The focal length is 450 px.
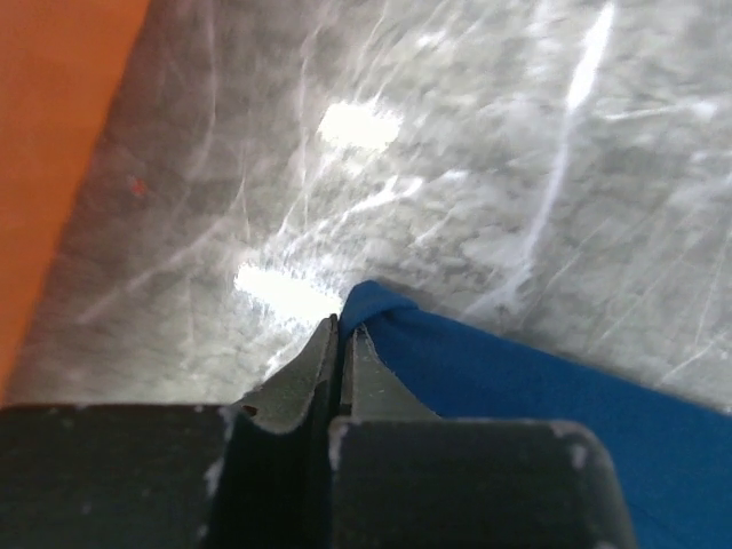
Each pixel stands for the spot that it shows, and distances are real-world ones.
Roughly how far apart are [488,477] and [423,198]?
5.31 inches

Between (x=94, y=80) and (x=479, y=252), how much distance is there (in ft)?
0.438

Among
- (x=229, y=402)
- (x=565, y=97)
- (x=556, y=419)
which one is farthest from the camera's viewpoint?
(x=229, y=402)

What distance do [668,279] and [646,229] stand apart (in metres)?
0.020

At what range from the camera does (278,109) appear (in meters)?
0.157

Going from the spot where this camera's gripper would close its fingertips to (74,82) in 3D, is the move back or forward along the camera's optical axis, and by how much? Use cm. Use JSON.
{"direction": "back", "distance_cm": 2.5}

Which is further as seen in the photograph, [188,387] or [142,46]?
[188,387]

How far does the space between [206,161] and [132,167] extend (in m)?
0.030

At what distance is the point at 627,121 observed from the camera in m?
0.144

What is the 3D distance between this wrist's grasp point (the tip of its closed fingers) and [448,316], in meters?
0.042

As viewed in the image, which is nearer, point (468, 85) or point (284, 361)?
point (468, 85)

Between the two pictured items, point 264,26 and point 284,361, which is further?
point 284,361

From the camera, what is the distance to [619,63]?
0.459ft

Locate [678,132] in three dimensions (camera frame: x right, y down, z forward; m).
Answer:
(0.102, -0.047, 0.143)

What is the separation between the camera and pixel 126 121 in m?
0.164

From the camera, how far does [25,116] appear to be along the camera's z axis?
0.116 m

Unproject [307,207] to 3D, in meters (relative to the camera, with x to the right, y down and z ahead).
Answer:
(-0.021, -0.026, 0.164)

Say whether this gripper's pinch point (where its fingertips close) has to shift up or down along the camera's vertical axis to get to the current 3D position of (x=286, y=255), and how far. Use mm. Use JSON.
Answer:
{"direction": "up", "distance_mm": 26}

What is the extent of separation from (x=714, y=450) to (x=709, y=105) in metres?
0.122

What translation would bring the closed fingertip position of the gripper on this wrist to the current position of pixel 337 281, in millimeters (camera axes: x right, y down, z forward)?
(-4, -16, 21)

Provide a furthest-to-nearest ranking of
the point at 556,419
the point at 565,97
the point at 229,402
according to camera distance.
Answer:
the point at 229,402 > the point at 556,419 > the point at 565,97

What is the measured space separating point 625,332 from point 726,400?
0.047 m

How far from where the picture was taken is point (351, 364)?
0.102 m

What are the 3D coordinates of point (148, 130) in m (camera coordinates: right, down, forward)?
(-0.080, -0.054, 0.164)

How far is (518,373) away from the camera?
0.534 ft

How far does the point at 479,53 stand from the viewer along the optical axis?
144 mm

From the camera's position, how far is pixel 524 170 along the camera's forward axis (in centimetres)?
15.2
